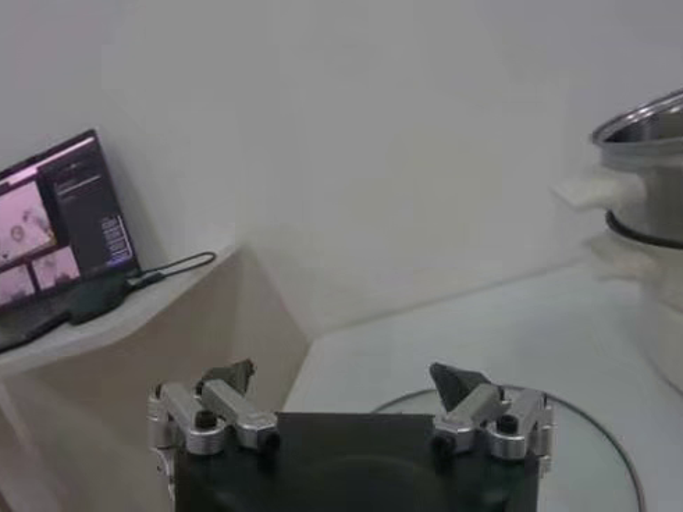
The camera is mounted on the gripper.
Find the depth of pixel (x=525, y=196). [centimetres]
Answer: 67.8 centimetres.
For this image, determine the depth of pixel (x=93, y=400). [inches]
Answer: 37.3 inches.
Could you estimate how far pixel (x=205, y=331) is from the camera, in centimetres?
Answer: 85.6 centimetres.
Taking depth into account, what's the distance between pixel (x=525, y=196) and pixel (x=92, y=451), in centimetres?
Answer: 102.1 centimetres.
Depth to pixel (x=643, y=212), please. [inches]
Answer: 13.1 inches.
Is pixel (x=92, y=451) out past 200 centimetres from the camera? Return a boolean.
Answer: False
